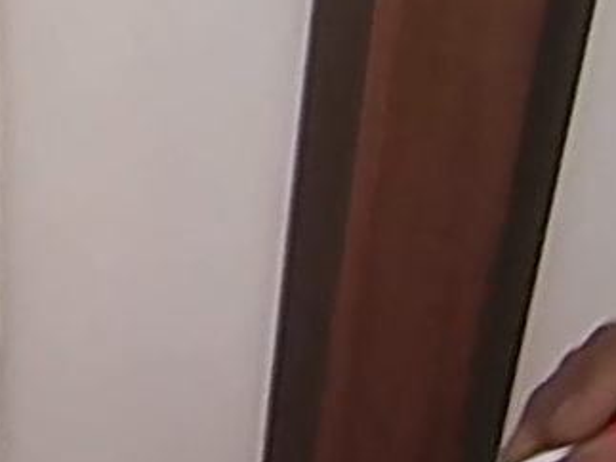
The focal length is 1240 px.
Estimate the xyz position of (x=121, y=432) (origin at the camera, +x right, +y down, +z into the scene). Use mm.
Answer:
(-71, 76, 479)

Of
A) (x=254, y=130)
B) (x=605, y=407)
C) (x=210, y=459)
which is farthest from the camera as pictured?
(x=210, y=459)

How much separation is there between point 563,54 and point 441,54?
0.144 feet

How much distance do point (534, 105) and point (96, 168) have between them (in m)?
0.16

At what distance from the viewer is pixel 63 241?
43.1cm

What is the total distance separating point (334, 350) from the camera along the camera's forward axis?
1.605 feet

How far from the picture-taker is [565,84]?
17.59 inches

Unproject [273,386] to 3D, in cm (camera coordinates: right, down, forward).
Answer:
(-1.3, 6.0, 49.0)

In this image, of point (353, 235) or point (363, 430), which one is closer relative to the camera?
point (353, 235)

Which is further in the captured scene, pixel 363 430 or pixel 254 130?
pixel 363 430

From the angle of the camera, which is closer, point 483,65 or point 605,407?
point 605,407

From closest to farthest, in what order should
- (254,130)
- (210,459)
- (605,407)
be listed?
(605,407) < (254,130) < (210,459)

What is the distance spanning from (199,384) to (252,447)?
0.133ft

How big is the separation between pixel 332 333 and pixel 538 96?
12.0cm

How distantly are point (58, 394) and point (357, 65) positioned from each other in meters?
0.16

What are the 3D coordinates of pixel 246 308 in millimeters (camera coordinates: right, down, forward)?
(-23, 29, 469)

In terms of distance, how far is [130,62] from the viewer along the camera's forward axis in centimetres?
40.1

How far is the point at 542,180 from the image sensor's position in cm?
47.1

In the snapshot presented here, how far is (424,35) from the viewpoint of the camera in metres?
0.43

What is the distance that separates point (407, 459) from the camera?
531mm

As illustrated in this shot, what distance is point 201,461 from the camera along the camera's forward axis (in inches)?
19.55

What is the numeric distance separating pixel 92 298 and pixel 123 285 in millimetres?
12

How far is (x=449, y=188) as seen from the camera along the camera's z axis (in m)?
0.47
